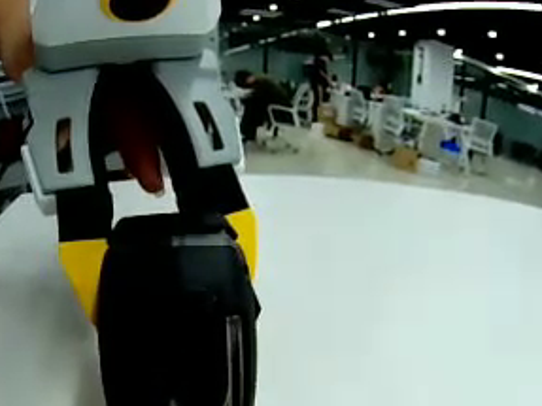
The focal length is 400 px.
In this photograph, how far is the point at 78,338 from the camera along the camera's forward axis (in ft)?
0.591

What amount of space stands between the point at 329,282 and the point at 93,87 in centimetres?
18.9

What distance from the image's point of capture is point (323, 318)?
0.224 m

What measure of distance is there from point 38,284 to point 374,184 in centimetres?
45.4

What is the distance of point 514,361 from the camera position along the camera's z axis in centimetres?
20.6

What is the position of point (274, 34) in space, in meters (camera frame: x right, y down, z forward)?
(0.139, -2.211, 4.912)

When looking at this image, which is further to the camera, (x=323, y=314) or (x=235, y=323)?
(x=323, y=314)

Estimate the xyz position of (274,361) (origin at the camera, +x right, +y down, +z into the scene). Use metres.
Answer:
(0.003, 0.076, 0.183)

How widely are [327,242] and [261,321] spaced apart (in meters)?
0.134

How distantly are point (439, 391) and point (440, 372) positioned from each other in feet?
0.052

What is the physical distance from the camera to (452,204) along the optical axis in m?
0.533

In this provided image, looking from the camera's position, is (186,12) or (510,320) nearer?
(186,12)

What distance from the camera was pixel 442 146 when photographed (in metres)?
3.744

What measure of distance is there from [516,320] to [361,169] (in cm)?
320.4

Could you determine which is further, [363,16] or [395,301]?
[363,16]

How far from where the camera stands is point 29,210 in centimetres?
36.9

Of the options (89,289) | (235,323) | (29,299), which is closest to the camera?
(235,323)

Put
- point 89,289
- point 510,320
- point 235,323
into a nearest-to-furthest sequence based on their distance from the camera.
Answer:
1. point 235,323
2. point 89,289
3. point 510,320

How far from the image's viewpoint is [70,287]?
22.8 cm

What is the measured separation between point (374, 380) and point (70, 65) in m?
0.203

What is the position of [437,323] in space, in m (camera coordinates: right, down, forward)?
(0.109, 0.069, 0.233)

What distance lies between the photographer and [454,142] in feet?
12.390

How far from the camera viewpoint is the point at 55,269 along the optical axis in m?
0.251
